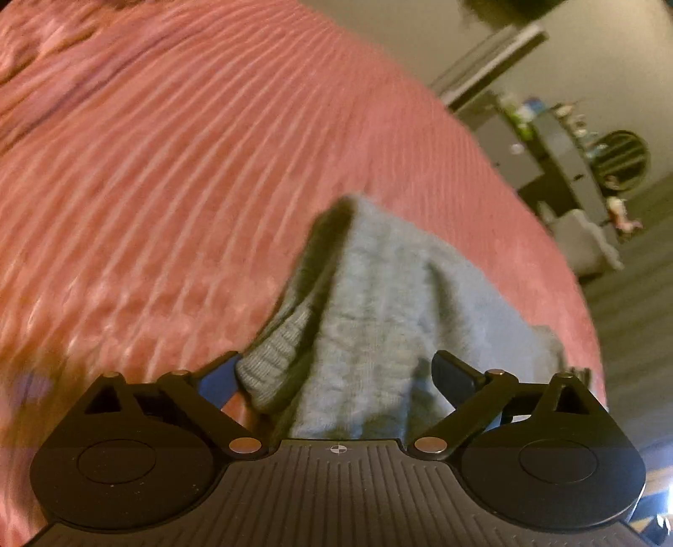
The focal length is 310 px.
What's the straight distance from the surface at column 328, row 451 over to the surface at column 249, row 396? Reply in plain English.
The straight-line distance between the surface at column 328, row 451 and the surface at column 249, row 396 is 0.072 meters.

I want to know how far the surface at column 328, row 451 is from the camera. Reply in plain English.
The surface at column 328, row 451 lies at roughly 0.059 meters from the camera.

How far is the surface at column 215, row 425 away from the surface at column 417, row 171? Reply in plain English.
The 3D distance between the surface at column 215, row 425 and the surface at column 417, row 171 comes to 0.297 meters.

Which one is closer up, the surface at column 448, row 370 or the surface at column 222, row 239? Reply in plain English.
In the comparison between the surface at column 448, row 370 and the surface at column 222, row 239, the closer to the camera is the surface at column 448, row 370.

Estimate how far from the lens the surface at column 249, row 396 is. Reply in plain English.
From the lens, the surface at column 249, row 396 is about 0.121 meters away.

